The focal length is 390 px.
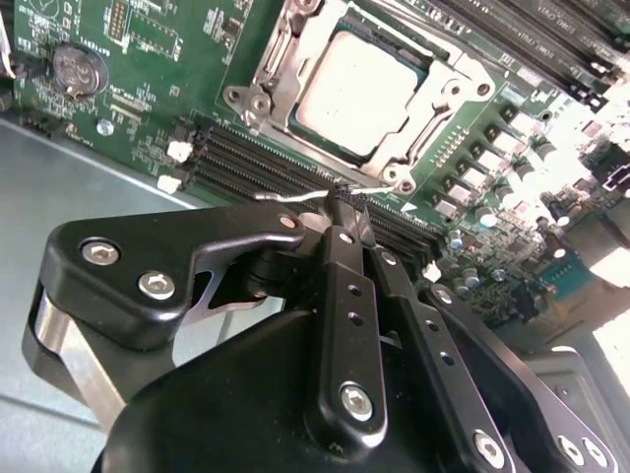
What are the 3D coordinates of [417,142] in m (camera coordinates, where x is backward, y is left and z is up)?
(-0.179, -0.048, 0.042)

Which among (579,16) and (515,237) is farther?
(515,237)

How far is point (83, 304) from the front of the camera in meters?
0.068

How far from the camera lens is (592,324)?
0.657 ft

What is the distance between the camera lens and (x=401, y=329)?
0.309 feet

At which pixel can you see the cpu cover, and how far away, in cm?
(447,99), 16.4 cm

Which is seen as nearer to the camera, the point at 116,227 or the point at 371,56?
the point at 116,227

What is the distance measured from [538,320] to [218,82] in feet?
0.686

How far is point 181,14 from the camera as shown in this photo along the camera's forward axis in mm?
158

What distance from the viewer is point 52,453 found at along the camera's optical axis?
0.368 ft

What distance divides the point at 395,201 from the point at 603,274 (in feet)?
0.346

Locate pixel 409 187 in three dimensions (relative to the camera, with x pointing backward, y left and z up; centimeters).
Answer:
(-19.9, -4.8, 2.4)

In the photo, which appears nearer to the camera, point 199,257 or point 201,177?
point 199,257

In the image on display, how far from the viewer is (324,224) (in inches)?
5.23

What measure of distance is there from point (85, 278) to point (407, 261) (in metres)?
0.183

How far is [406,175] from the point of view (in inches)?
7.56

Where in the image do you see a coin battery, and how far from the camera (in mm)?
[79, 69], 170 mm

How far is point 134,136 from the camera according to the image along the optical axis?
0.195 meters

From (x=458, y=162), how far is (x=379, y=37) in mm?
70

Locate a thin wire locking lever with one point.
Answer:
(296, 198)
